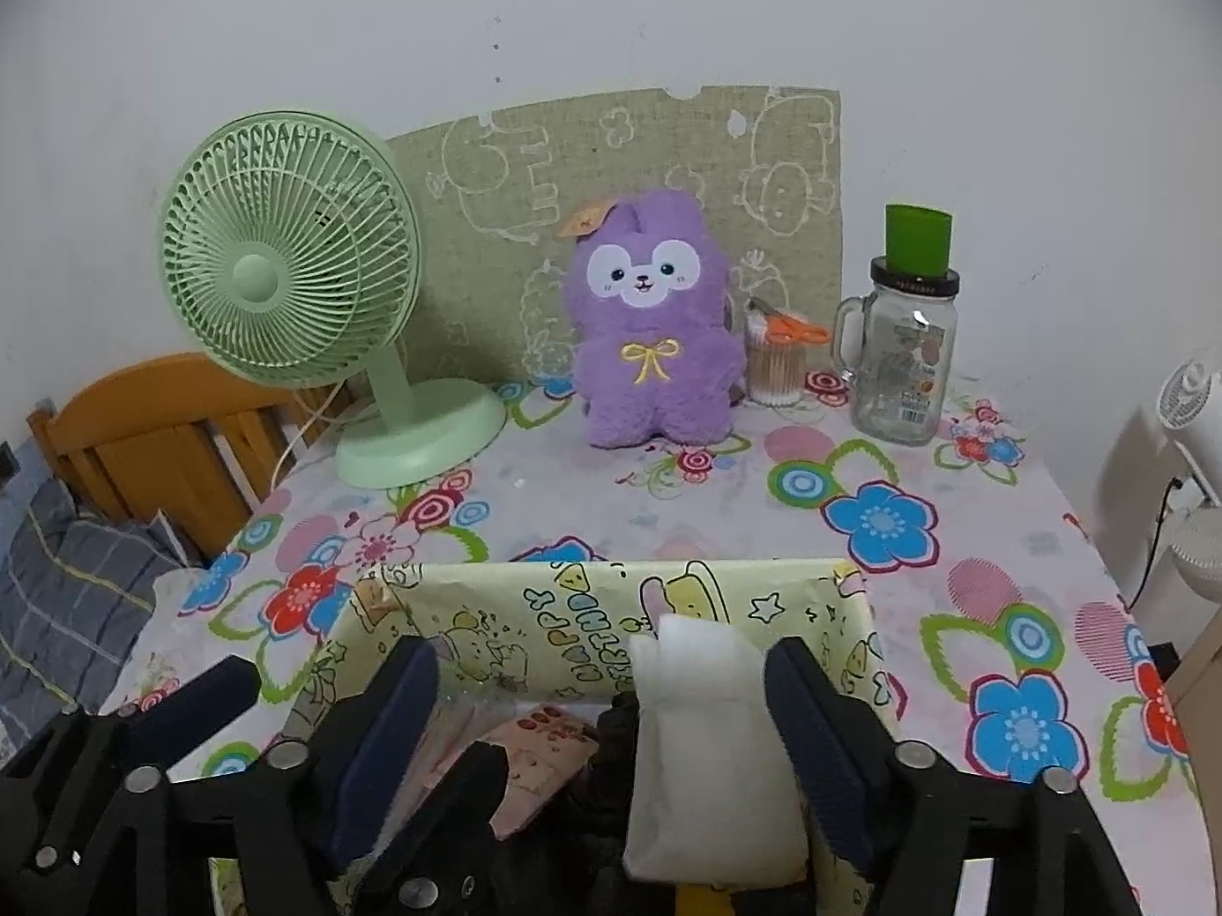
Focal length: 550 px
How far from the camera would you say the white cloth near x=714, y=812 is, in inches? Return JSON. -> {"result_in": 5.4}
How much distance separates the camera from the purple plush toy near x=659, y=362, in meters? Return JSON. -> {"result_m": 0.395}
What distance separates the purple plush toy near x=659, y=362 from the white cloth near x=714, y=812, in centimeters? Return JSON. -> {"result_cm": 32.3}
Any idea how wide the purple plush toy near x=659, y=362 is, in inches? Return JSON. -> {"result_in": 4.6}
